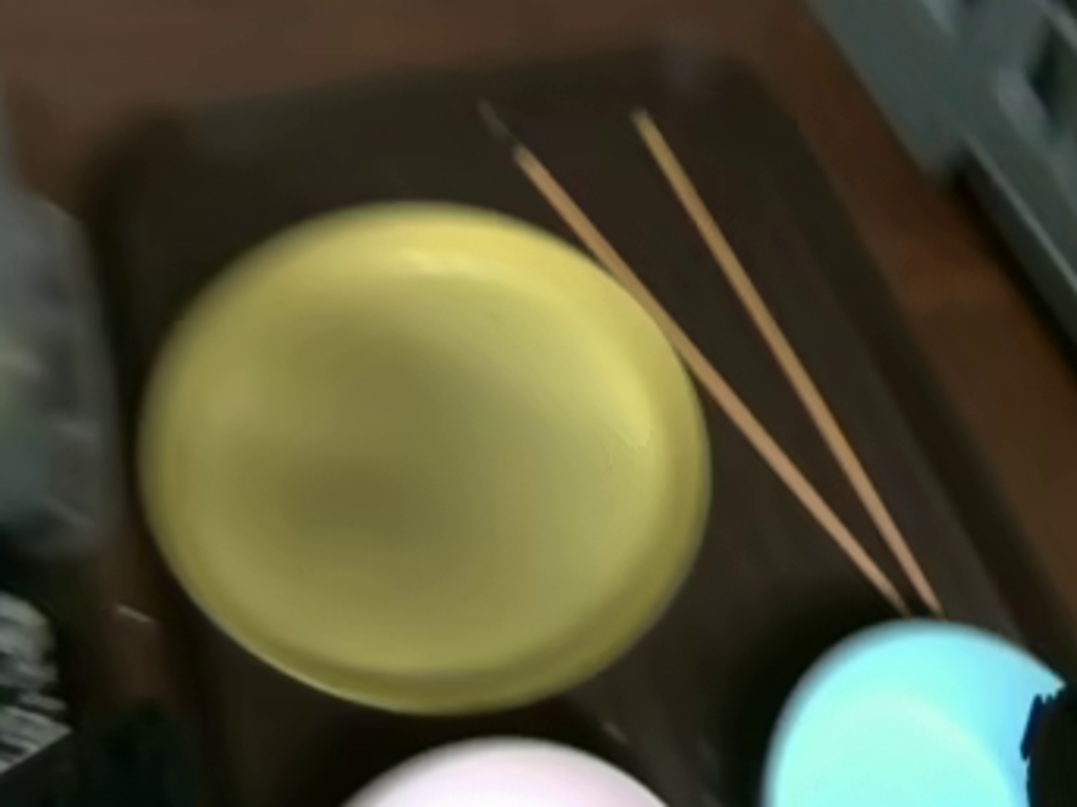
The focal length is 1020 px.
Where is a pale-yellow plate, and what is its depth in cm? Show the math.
Pixel: (425, 441)
Edges: (178, 333), (677, 583)
Size in pixels = sqrt((677 - 178)**2 + (583 - 333)**2) = 558 px
Physical size ~ 18.9 cm
Depth = focal length * physical size / size in pixels = 1020 * 18.9 / 558 = 34.5 cm
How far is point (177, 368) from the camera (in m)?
0.338
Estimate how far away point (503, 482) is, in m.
0.361
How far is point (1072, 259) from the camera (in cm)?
41.8
